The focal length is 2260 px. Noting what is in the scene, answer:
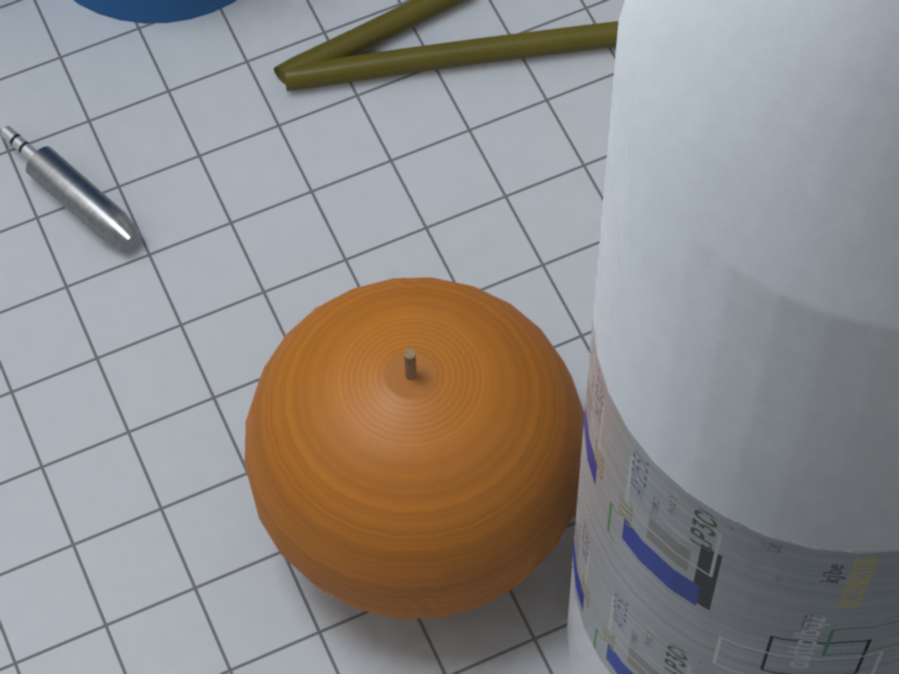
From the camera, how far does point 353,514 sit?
483 millimetres

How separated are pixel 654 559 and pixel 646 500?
21 millimetres

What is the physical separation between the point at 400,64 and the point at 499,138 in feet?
0.110

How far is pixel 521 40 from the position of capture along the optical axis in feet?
1.987

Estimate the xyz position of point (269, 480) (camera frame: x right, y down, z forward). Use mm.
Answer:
(-39, 32, 496)

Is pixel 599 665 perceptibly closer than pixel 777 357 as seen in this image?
No

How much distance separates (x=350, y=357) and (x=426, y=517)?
3.9 cm

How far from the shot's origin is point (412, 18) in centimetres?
61.1

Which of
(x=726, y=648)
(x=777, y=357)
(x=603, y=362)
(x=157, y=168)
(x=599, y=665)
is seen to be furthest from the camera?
(x=157, y=168)

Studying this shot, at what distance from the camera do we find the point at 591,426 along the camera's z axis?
419 millimetres

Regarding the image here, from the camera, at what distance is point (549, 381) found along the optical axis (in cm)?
49.8

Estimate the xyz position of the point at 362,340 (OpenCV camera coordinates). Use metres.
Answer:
(-0.019, 0.001, 0.492)

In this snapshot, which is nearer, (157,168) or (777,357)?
(777,357)

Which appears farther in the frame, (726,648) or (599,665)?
(599,665)

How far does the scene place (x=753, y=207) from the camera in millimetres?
307

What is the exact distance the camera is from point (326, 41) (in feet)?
1.993

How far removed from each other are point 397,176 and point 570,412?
4.61 inches

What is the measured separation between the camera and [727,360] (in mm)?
335

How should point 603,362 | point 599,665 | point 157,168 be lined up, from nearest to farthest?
1. point 603,362
2. point 599,665
3. point 157,168

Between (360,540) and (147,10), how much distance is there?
0.640 ft

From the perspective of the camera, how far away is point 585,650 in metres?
0.501

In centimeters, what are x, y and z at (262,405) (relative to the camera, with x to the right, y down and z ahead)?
(-4.2, 1.5, 50.1)

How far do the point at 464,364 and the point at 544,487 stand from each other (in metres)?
0.032
